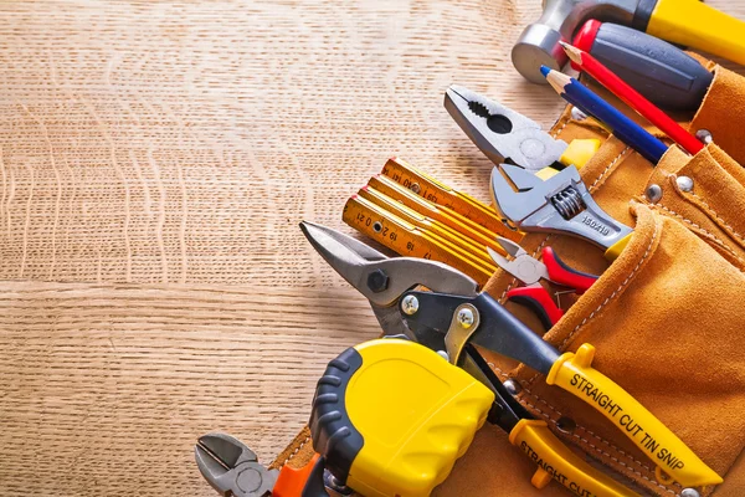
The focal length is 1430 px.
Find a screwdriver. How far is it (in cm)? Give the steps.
Pixel: (647, 65)
Edge pixels: (580, 30), (704, 95)
Size in pixels = sqrt((704 - 580)**2 + (95 - 30)**2) = 140 px
Real size ~ 7.5 cm
Depth = focal length * real size / size in pixels = 1430 * 7.5 / 140 = 76.6 cm
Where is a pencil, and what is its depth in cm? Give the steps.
Pixel: (633, 98)
Edge pixels: (560, 41), (699, 150)
Size in pixels = sqrt((699 - 560)**2 + (150 - 41)**2) = 177 px
Real size ~ 9.2 cm
Depth = focal length * real size / size in pixels = 1430 * 9.2 / 177 = 74.3 cm
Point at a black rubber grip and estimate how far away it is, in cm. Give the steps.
Pixel: (335, 416)
Edge pixels: (334, 475), (344, 351)
Size in pixels = sqrt((344 - 334)**2 + (475 - 351)**2) = 124 px
Real size ~ 5.4 cm
Depth = focal length * real size / size in pixels = 1430 * 5.4 / 124 = 62.3 cm
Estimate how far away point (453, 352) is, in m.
0.662
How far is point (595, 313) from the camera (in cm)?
65.9
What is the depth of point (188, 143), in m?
0.818
